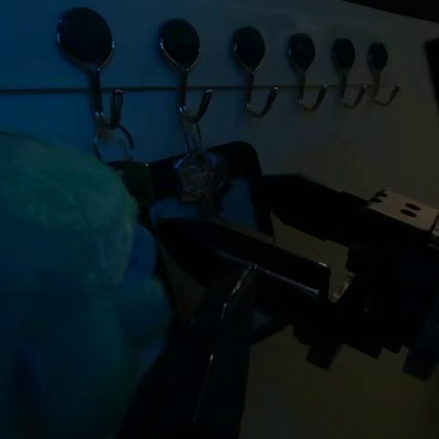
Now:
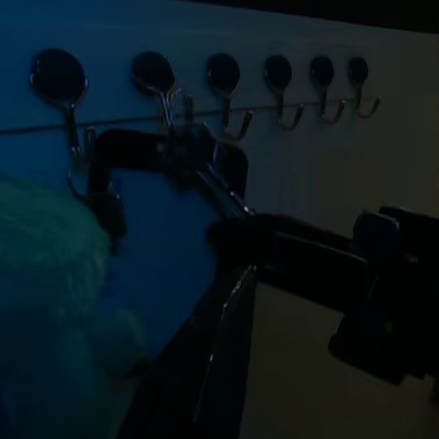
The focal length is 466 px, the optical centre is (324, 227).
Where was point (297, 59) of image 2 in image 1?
[320, 40]
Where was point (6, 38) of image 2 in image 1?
out of view
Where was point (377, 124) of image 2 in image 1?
[393, 112]
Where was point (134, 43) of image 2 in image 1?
[163, 9]
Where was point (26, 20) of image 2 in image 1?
out of view
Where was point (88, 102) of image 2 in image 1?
[114, 66]
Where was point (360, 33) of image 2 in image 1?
[382, 18]
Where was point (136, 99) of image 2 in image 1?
[162, 67]
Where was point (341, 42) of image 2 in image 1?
[363, 26]
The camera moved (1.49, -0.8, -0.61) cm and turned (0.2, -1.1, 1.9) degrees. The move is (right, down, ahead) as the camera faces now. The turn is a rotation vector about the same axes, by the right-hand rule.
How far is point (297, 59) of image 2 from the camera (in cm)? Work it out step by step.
Same point in image 1: (320, 40)
Lens distortion: small
With the camera's turn undone = (320, 40) rotated by (-0.2, 1.1, -1.9) degrees = (323, 42)
Parallax in x = 323 − 297 = 26 px
Pixels from centre = 323 − 324 = -1 px
Depth = (focal length × move right − pixels from centre × move ahead) ÷ parallax = (466 × 1.49 − (-1) × (-0.61)) ÷ 26 = (694.34 − 0.61) ÷ 26 = 693.73 ÷ 26 = 26.7 cm
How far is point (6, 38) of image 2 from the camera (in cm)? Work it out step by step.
Same point in image 1: out of view, so can't triangulate
Estimated depth ≈ 15.3 cm
